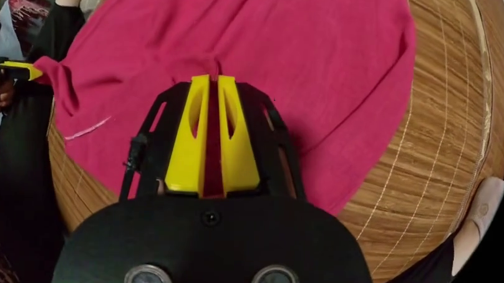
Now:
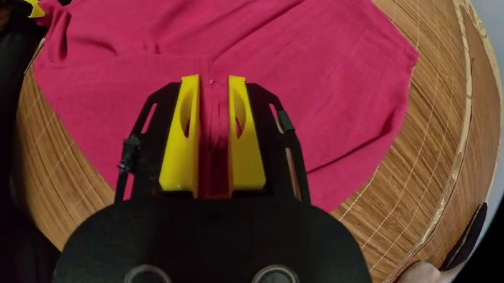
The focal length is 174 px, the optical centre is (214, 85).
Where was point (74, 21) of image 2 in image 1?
[75, 71]
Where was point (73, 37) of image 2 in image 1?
[79, 85]
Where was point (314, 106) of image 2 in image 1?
[323, 56]
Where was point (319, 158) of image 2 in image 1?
[348, 104]
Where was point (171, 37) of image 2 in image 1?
[165, 47]
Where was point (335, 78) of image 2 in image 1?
[332, 22]
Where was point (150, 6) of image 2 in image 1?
[137, 29]
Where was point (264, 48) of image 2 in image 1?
[253, 22]
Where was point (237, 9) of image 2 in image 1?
out of view
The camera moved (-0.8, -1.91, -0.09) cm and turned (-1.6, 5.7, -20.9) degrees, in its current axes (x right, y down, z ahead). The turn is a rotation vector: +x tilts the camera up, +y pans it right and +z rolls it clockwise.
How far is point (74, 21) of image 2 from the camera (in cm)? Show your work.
Same point in image 1: (75, 71)
Lens distortion: too large to triangulate
Depth by eye ≈ 29.2 cm
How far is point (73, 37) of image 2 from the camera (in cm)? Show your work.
Same point in image 1: (79, 85)
Lens distortion: too large to triangulate
Depth by eye ≈ 27.6 cm
